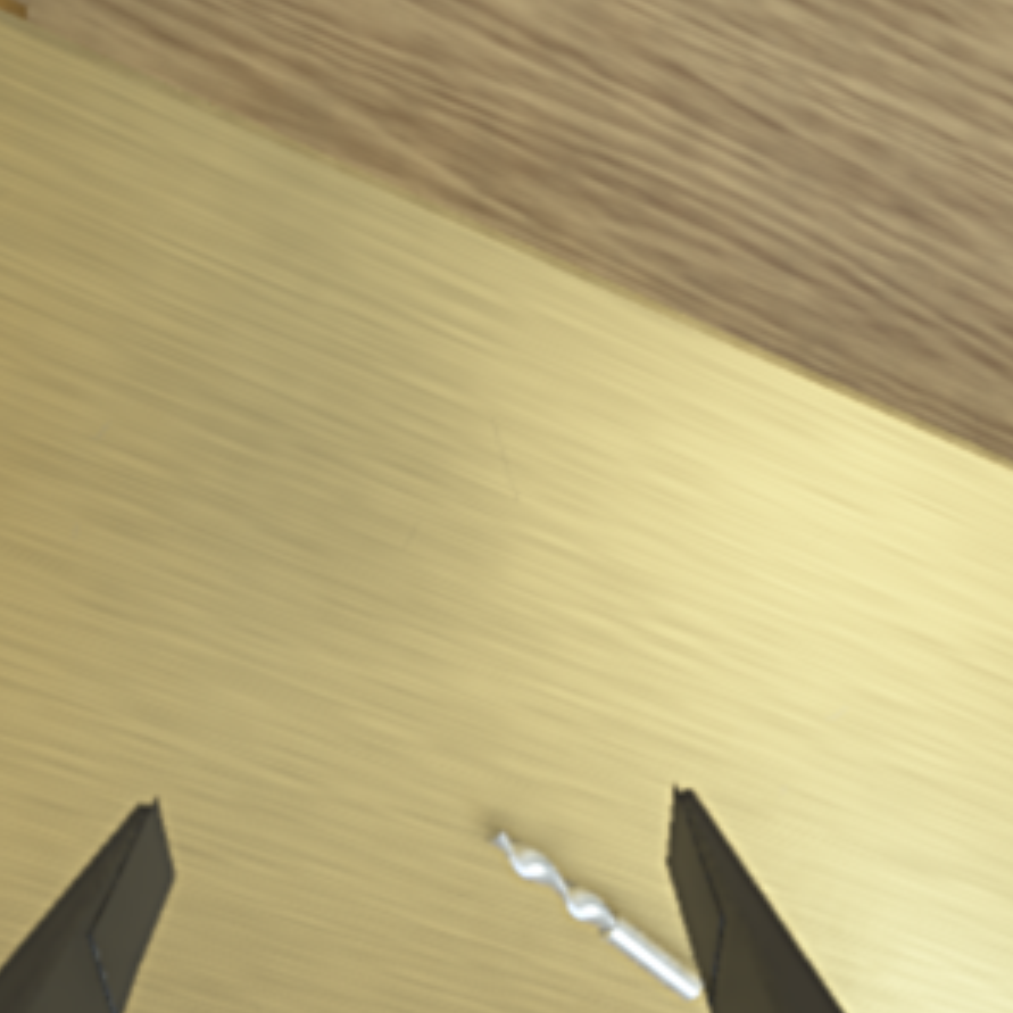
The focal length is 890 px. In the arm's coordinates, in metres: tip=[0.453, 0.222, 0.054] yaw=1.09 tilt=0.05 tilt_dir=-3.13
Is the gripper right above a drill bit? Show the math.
Drill bit: pixel (598, 915)
Going straight down, the gripper lands at: (441, 619)
Offset right in the image ≈ 0.043 m
Offset up in the image ≈ -0.094 m
Image right, in the arm's axes = (cos(yaw), sin(yaw)) = (cos(1.09), sin(1.09)) = (0.462, 0.887)
Image up, in the arm's axes = (-sin(yaw), cos(yaw)) = (-0.887, 0.462)
Move = offset right · image right + offset up · image up = 0.043 · (0.462, 0.887) + (-0.094) · (-0.887, 0.462) = (0.103, -0.005) m
Goal = tip + move = (0.453, 0.222) + (0.103, -0.005) = (0.556, 0.217) m
Distance to move = √(0.103² + (-0.005)²) = 0.103 m
Lined up (within 0.02 m)? 0.103 ≥ 0.02, so no
